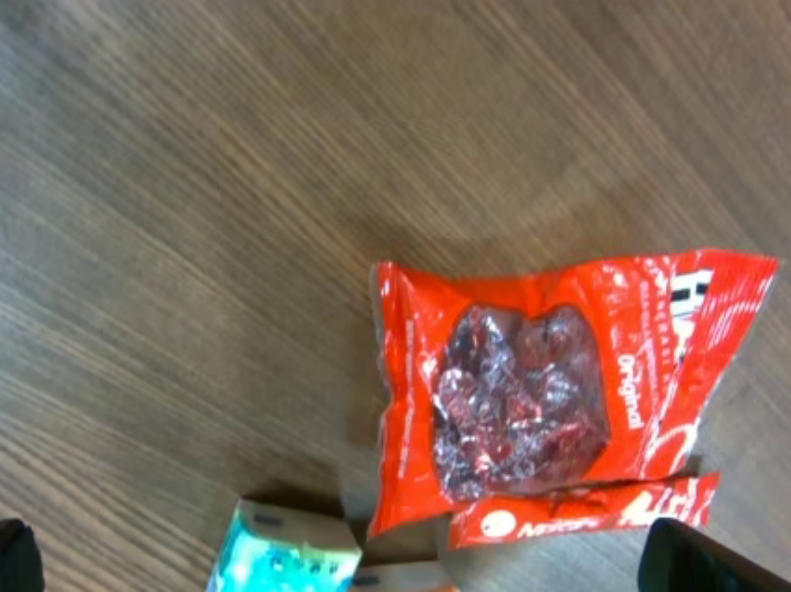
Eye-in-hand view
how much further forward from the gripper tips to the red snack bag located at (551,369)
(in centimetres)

Roughly 12.8 centimetres.

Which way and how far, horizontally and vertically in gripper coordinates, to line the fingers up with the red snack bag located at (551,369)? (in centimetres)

Shift 8.0 centimetres to the right and 3.9 centimetres down.

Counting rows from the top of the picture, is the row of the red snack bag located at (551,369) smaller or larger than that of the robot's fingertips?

The row number is smaller for the red snack bag located at (551,369).

